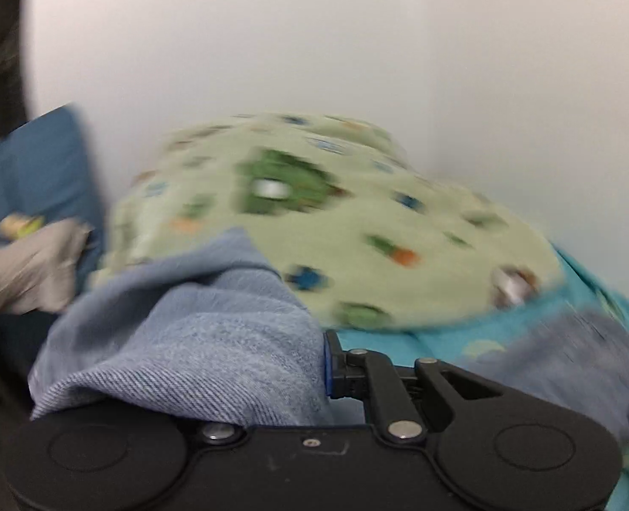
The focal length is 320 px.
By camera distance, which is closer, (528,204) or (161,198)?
(161,198)

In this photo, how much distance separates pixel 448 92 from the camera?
0.917 meters

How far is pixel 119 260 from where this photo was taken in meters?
0.472

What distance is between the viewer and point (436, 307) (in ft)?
1.433

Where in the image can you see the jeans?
(186, 345)

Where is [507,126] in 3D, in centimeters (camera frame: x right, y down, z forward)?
(53.2, -35.9, 70.6)

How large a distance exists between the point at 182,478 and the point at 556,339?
15.60 inches

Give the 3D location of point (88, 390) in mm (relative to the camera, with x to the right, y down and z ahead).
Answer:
(-55, 33, 58)

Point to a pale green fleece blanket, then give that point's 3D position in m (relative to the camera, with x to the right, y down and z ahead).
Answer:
(326, 226), at (0.019, -0.045, 0.501)

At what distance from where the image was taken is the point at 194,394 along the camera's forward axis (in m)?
0.062

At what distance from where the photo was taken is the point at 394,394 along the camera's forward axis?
0.240 feet

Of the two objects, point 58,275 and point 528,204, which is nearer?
point 58,275

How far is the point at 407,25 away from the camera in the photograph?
86.4 centimetres

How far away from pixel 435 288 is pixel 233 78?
2.769 feet

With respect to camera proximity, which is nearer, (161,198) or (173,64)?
(161,198)

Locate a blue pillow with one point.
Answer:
[37,171]

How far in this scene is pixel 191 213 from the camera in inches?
19.97

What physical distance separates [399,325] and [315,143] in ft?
1.306

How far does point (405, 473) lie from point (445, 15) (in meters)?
1.187

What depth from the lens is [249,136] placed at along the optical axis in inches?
24.29
